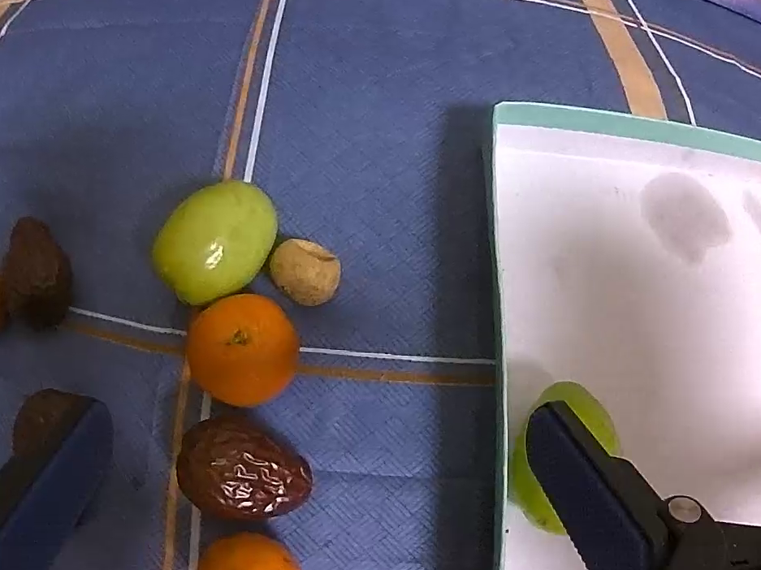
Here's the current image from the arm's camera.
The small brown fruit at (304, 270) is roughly 2.7 centimetres across.
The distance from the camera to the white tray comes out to 18.0 centimetres.
